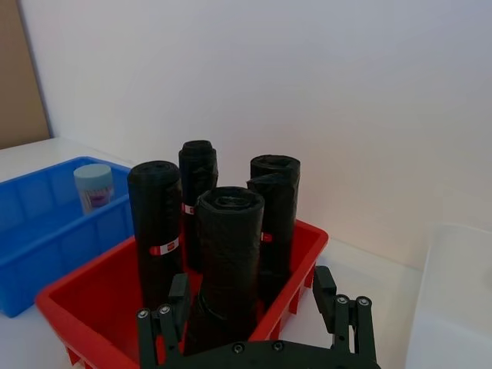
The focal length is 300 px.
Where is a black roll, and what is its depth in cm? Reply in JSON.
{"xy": [154, 184], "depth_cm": 24.5}
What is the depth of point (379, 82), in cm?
34.7
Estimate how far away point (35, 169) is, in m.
0.610
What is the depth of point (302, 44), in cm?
38.1
